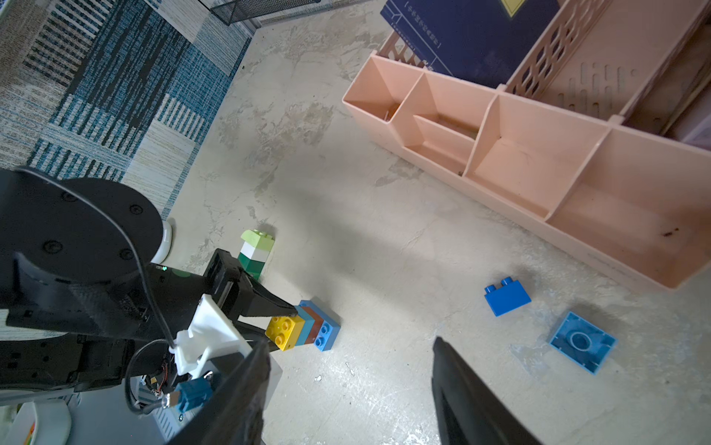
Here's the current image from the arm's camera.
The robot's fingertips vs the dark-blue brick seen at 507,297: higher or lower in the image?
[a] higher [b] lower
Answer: [b]
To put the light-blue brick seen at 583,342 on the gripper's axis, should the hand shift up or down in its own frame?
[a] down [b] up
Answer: [a]
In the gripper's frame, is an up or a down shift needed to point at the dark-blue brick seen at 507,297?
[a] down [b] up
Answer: [a]
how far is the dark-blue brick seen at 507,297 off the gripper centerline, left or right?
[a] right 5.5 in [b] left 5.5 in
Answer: [a]
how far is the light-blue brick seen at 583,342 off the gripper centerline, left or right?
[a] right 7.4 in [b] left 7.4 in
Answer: [a]
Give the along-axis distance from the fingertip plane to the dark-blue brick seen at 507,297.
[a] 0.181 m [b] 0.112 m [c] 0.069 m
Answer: [b]
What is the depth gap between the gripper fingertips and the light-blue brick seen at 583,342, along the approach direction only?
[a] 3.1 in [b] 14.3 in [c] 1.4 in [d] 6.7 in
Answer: [a]
